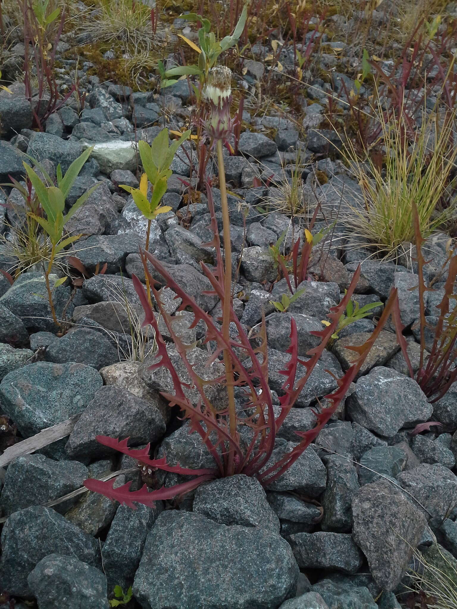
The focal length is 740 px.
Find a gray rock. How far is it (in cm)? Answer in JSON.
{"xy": [386, 531], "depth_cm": 41.3}
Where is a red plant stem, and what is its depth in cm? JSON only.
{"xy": [226, 302], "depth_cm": 38.7}
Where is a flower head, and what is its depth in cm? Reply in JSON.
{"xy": [219, 103], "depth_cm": 34.6}
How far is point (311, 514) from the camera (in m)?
0.444
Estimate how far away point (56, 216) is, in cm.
52.7
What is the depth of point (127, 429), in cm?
45.6
